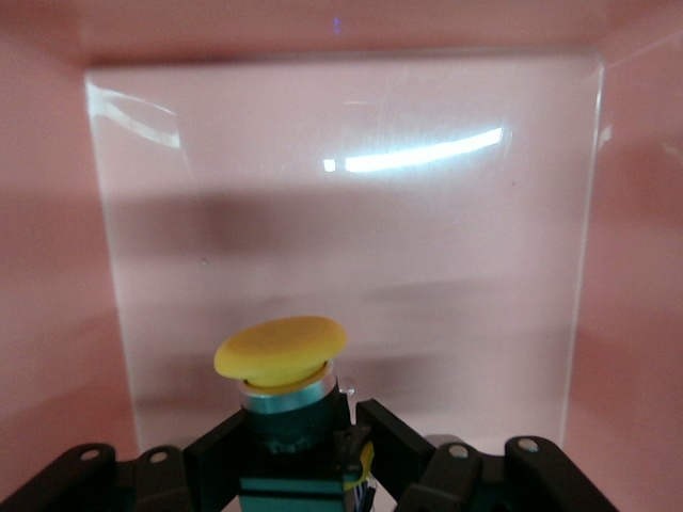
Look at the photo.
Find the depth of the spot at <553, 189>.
18.1 cm or so.

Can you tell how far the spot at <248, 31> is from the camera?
14.5 cm.

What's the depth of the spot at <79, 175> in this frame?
That's 17.5 cm.

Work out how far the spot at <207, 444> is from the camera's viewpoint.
Depth: 11.5 cm.

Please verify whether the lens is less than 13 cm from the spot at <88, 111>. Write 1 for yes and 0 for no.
0

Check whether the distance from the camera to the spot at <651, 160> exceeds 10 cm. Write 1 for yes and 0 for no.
1

